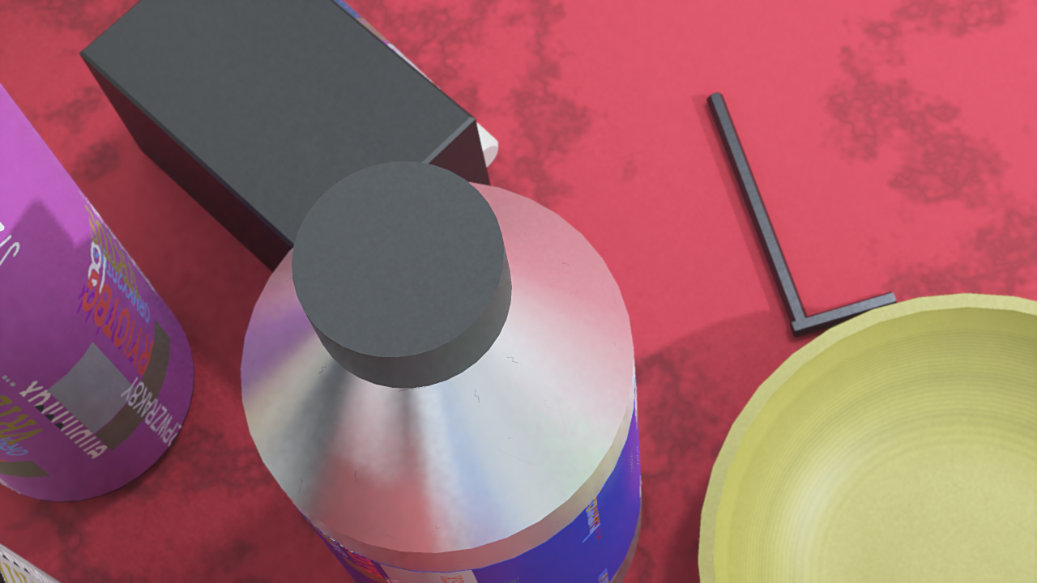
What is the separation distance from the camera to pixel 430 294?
22.7 centimetres

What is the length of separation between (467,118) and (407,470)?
0.111 metres

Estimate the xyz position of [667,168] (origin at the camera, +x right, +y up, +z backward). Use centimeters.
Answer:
(3.5, 2.9, -38.2)

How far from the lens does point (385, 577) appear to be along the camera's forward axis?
0.922 ft

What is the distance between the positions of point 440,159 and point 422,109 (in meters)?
0.011

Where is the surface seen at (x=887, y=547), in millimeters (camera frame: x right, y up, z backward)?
(77, -53, -340)

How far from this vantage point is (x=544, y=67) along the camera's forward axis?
395 millimetres

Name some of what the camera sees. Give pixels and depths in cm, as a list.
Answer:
- hex key (771,240): 36.9 cm

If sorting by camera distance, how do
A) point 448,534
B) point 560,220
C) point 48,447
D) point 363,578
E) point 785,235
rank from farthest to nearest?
point 785,235 > point 48,447 > point 363,578 > point 560,220 > point 448,534

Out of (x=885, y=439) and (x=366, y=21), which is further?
(x=366, y=21)

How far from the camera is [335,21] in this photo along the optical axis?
350mm

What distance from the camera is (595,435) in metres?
0.257

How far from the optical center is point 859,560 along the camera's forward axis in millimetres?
340

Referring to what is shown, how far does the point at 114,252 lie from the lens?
1.043 ft

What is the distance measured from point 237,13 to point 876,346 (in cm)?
15.3

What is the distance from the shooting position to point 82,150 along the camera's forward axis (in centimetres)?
39.7

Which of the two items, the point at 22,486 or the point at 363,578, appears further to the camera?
the point at 22,486

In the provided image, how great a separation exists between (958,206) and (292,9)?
0.156 metres
